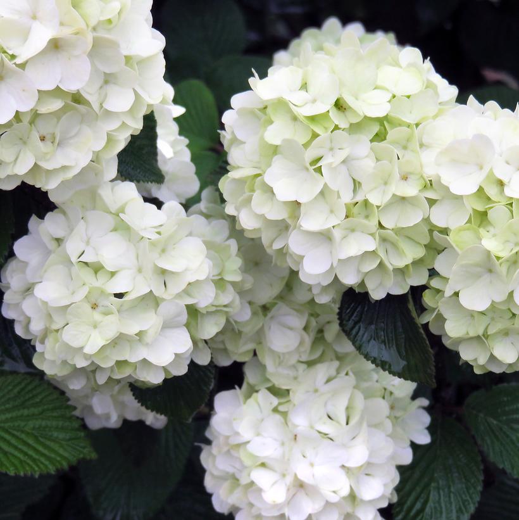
(1) Measure the straight-line distance from the rounded flower ball near <337, 160> to the green leaf near <388, 334>. I need it in centimetres. Leave out the unit.
Solution: 6.8
(2) What is the maximum extent of the rounded flower ball near <337, 160> (centimetres)? Leave out the unit.
Solution: 8.7
(3) Guess how far the rounded flower ball near <337, 160> is from the lens. I need it in centimetres. Leave out the unit.
Solution: 35.4
